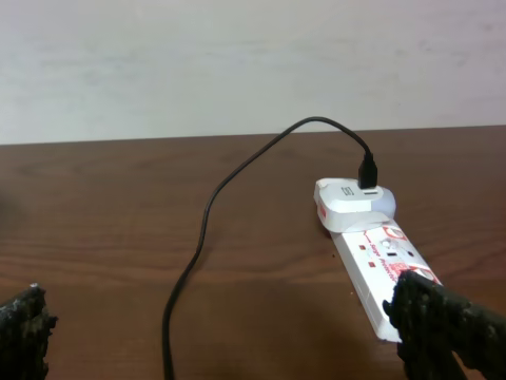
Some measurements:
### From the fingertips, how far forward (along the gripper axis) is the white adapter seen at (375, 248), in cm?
Approx. 19 centimetres

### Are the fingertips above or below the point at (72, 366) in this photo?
Above

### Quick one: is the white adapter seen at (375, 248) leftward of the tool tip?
No

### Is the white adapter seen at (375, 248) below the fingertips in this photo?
No

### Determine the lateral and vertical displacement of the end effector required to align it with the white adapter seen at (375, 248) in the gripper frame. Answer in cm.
Right: 15 centimetres / down: 11 centimetres

